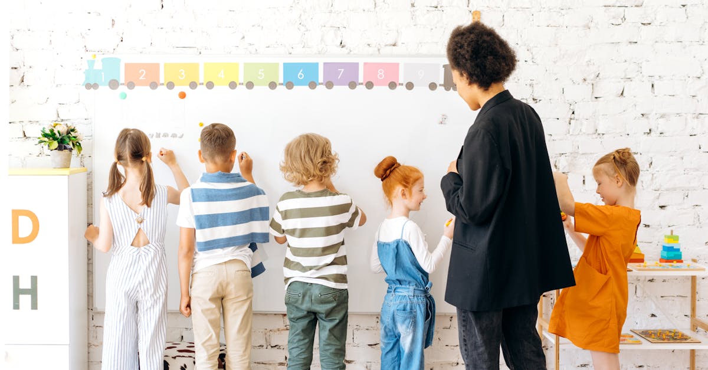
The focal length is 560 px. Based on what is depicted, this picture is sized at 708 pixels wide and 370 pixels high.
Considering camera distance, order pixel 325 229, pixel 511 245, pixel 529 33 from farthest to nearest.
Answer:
pixel 529 33 → pixel 325 229 → pixel 511 245

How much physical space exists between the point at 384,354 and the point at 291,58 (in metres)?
1.33

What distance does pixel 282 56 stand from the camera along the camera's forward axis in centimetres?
250

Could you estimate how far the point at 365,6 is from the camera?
2523 mm

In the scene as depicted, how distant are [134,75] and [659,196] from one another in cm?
244

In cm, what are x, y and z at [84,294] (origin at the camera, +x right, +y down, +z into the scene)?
(-121, 49, 253)

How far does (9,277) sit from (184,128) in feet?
3.08

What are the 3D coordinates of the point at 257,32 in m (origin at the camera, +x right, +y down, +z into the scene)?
(-0.44, -0.69, 2.54)

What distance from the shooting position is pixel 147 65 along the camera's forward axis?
2523mm

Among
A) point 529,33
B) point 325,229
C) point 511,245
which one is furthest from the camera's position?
point 529,33

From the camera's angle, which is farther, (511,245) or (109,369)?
(109,369)

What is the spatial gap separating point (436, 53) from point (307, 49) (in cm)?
58

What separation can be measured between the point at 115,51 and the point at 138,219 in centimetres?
84

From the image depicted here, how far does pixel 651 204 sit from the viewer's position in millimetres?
2564

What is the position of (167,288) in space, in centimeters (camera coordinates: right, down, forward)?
(-78, 43, 236)

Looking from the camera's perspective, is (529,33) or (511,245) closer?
(511,245)

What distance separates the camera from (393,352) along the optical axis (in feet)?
7.47

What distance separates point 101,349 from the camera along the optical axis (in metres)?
2.63

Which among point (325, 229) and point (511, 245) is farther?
point (325, 229)

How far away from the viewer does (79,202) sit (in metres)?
2.46

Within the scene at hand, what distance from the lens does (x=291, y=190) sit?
8.00 feet

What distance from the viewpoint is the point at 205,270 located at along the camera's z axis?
2174 mm

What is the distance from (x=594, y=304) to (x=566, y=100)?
3.13 ft
